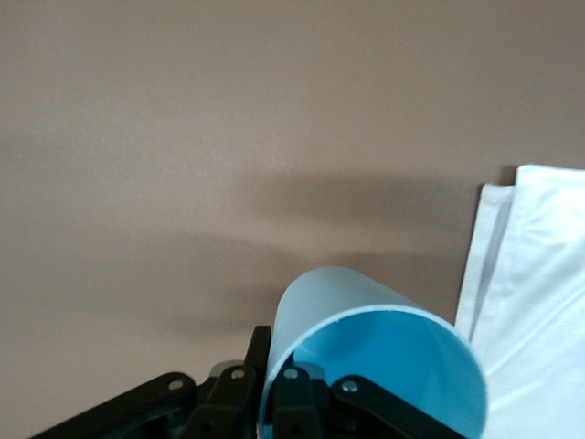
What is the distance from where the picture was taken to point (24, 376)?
252 mm

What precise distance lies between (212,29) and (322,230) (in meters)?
0.147

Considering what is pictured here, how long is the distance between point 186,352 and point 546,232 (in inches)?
10.19

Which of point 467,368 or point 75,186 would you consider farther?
point 75,186

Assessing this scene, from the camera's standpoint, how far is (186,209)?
23.8cm

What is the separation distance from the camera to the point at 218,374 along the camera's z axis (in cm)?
12.2

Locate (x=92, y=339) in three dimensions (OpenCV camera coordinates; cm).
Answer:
(-14.4, 8.3, 24.9)

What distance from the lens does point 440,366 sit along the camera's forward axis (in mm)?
159

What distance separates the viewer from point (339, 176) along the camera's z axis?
23.4 cm

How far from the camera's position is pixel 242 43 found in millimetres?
225

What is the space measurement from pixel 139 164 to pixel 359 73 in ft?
0.512

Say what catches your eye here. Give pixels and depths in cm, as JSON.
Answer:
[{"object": "cup", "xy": [384, 358], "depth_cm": 19.2}]

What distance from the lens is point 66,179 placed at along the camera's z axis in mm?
237

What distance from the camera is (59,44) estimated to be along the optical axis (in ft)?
0.744

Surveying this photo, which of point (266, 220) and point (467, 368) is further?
point (266, 220)

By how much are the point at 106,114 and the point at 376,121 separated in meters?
0.177

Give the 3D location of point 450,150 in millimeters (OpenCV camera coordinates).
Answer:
(101, -48, 231)
